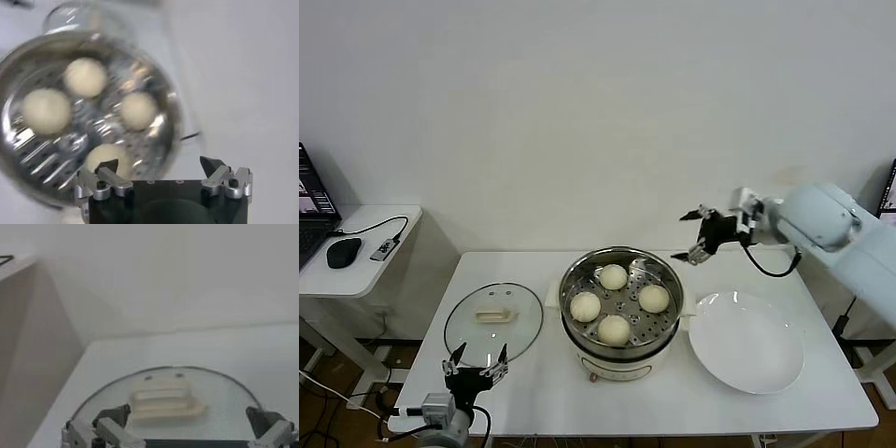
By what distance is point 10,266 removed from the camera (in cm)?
55.3

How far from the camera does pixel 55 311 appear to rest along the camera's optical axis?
695mm

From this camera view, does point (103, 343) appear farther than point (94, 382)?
Yes

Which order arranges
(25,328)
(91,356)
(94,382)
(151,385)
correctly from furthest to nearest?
(25,328)
(91,356)
(94,382)
(151,385)

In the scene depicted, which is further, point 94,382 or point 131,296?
point 131,296

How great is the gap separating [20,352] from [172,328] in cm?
37.3

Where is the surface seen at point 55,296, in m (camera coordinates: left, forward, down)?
(0.204, 0.680, -0.087)

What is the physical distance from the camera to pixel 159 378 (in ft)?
1.68

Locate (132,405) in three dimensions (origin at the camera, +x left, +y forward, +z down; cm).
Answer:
(2.2, 40.8, 9.4)

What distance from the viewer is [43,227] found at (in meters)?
0.62

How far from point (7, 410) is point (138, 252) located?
55.4cm

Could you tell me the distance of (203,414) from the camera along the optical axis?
0.42 metres

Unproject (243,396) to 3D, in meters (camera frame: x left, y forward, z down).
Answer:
(-0.143, 0.443, 0.091)

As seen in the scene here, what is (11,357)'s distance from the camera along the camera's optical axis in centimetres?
76.1

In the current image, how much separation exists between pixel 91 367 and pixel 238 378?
10.97 inches

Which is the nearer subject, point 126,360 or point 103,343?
point 126,360

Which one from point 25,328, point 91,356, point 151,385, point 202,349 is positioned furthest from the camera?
point 25,328

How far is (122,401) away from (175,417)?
0.09 meters

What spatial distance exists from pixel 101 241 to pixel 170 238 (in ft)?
0.45

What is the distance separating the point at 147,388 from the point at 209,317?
29.9 cm

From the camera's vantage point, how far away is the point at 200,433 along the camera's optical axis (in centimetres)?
39.5

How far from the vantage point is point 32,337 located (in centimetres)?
73.2

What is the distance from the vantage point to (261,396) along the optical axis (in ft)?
1.44
